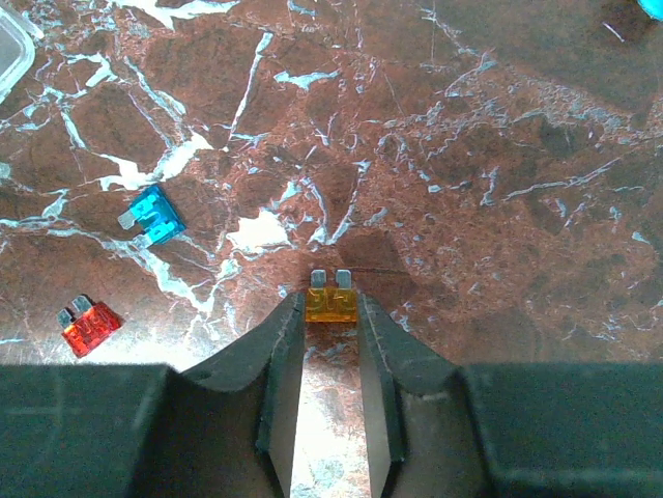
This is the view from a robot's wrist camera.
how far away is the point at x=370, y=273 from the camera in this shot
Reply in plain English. The range from the camera to the point at x=370, y=273 is 151 mm.
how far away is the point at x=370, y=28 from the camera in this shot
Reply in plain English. The range from the camera to the point at x=370, y=28 is 140 mm.
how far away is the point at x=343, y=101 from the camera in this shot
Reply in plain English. The range from the camera to the point at x=343, y=101 is 143 mm.
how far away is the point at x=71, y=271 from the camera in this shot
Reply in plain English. The range from the camera to the point at x=71, y=271 is 150 mm.
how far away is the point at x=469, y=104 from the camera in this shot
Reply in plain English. The range from the camera to the point at x=469, y=104 is 144 mm.
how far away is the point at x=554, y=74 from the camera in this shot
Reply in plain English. The range from the camera to the point at x=554, y=74 is 142 mm.
